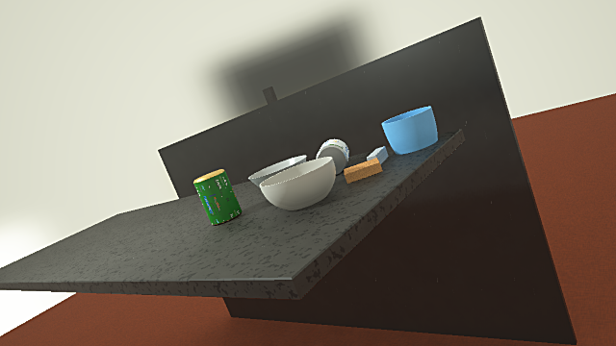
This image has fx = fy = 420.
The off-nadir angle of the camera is 81 degrees.
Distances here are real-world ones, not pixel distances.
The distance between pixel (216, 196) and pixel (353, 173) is 30 centimeters.
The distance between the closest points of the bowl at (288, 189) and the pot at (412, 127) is 17 centimeters.
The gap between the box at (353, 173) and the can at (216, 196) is 25 centimeters.
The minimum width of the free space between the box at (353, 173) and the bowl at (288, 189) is 2 centimeters.
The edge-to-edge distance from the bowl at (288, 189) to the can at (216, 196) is 11 centimeters.
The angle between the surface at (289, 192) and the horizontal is 77 degrees.
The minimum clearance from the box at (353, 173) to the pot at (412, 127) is 7 centimeters.
